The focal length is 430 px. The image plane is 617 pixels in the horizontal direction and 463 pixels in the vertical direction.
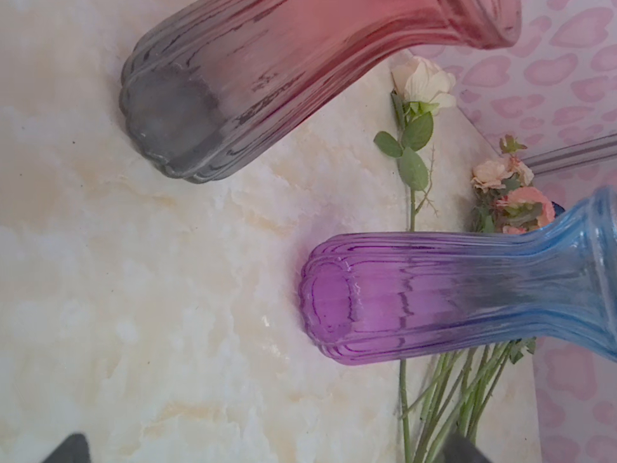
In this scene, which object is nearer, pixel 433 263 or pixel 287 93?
pixel 287 93

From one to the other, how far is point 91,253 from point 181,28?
13.3 centimetres

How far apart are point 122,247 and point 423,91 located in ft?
1.430

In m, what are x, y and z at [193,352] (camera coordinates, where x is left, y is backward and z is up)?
(0.080, -0.287, -0.077)

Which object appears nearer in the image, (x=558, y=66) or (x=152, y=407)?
(x=152, y=407)

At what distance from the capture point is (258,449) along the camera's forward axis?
12.44 inches

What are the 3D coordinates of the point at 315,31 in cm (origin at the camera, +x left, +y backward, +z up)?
(-0.2, -19.5, 8.6)

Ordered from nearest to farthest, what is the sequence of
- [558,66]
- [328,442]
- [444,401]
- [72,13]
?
[72,13], [328,442], [444,401], [558,66]

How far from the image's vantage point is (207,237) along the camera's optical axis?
310mm

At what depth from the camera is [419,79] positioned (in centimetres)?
55.4

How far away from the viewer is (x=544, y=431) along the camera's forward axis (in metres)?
0.821

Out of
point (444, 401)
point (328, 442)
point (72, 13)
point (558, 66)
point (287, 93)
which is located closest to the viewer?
point (287, 93)

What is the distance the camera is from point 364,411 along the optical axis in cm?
42.0

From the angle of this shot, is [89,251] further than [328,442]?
No

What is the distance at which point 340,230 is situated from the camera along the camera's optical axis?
44.1 centimetres

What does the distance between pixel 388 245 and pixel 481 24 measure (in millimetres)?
193

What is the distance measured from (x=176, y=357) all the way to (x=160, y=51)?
0.588 feet

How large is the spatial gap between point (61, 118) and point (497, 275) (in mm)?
286

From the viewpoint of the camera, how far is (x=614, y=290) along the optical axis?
23.3cm

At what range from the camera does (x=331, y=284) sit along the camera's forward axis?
350 mm

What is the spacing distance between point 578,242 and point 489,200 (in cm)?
49.4

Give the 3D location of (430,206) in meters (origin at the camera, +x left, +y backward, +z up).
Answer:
(-0.162, -0.606, 0.033)

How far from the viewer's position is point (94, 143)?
255 mm
